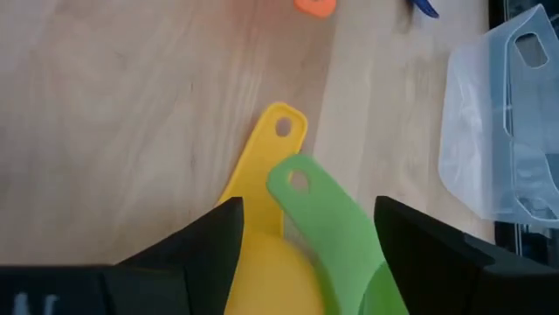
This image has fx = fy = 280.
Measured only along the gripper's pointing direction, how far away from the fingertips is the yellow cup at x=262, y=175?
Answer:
Roughly 3.7 cm.
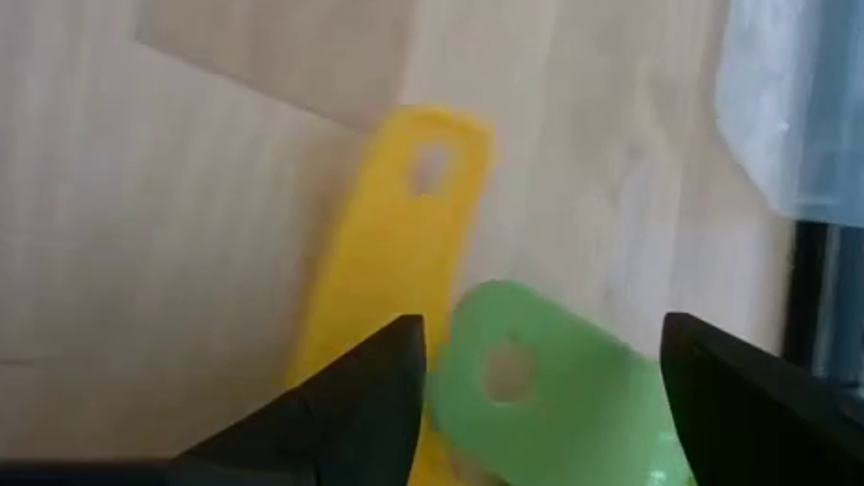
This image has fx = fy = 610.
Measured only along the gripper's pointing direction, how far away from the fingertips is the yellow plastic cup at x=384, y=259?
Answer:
Roughly 1.4 cm.
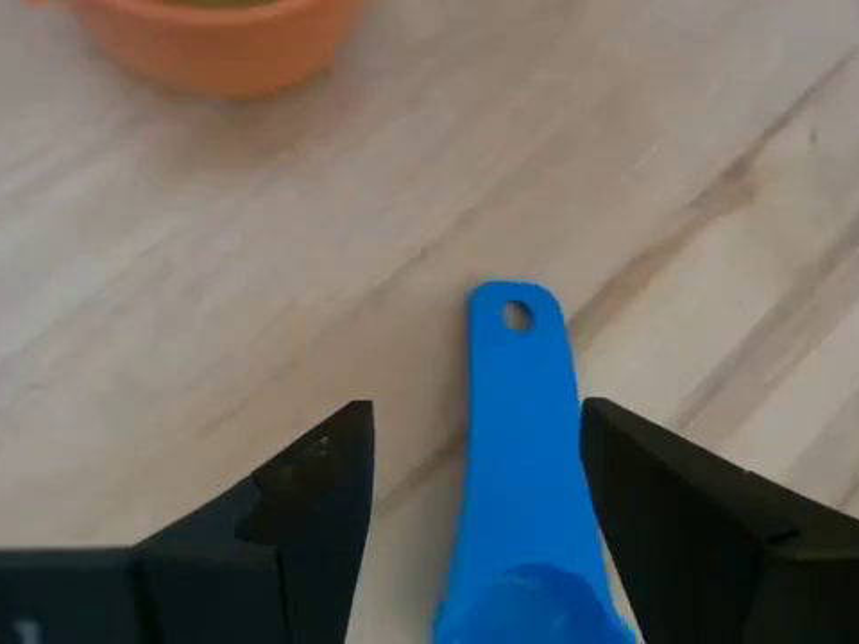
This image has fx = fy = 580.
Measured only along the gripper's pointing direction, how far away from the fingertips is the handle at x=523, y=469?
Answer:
Roughly 4.4 cm.
